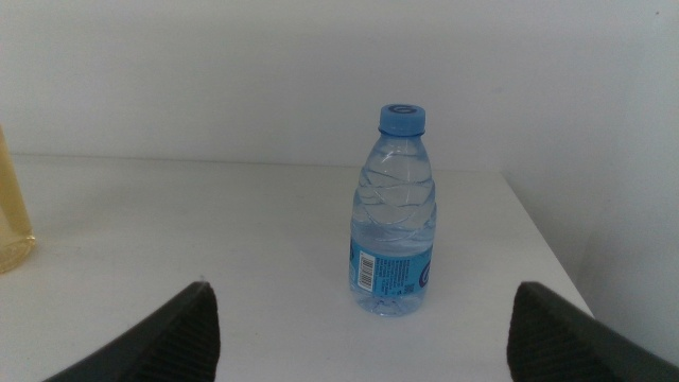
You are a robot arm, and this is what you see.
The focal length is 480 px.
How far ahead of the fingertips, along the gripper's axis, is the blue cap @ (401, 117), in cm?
Approximately 22.4 cm.
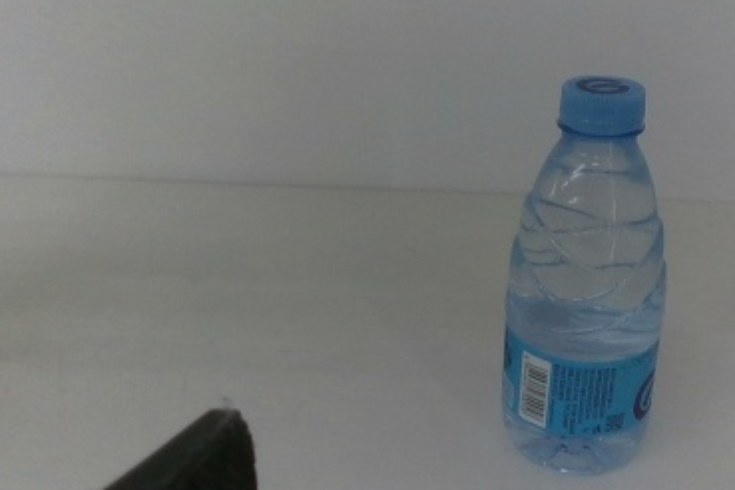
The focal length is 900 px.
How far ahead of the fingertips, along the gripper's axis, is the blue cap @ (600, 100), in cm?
Approximately 22.4 cm.
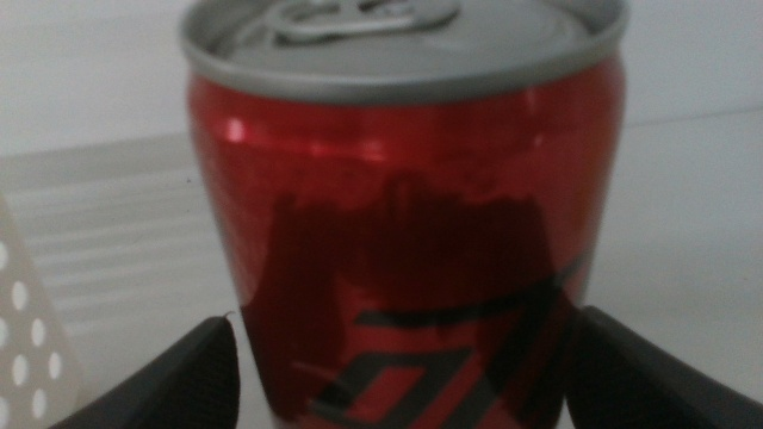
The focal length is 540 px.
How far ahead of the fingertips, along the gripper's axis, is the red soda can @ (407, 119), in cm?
Approximately 22.3 cm.
